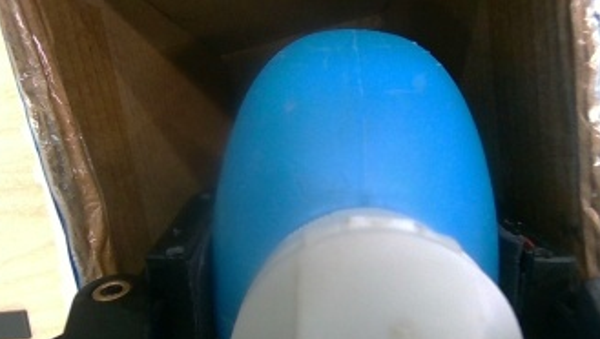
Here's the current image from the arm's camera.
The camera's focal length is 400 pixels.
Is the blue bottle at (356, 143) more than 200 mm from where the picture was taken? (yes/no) No.
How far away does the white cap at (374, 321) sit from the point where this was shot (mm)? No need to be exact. 48
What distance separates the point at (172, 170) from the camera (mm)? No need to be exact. 107
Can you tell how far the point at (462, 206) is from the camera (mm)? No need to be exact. 67
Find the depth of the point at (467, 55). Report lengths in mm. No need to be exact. 113
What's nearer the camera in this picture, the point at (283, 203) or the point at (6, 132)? point at (283, 203)
